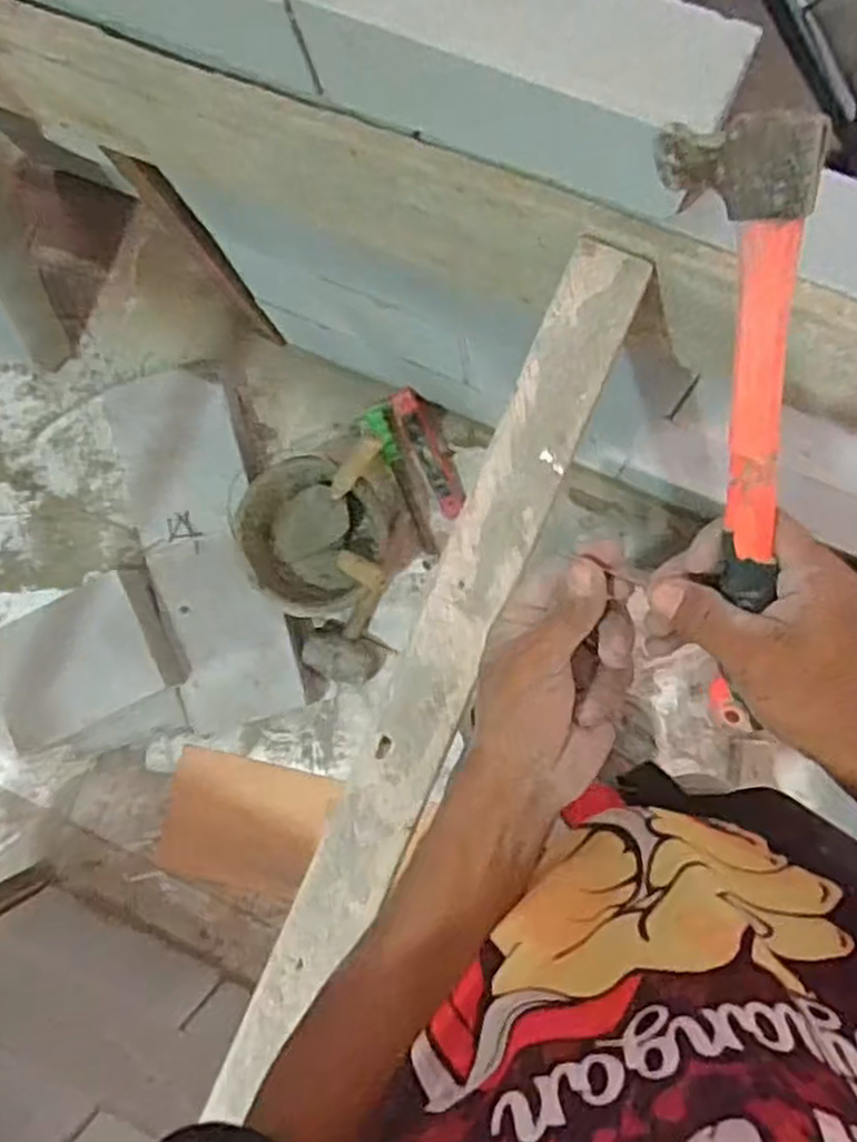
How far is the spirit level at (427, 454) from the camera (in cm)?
136.0
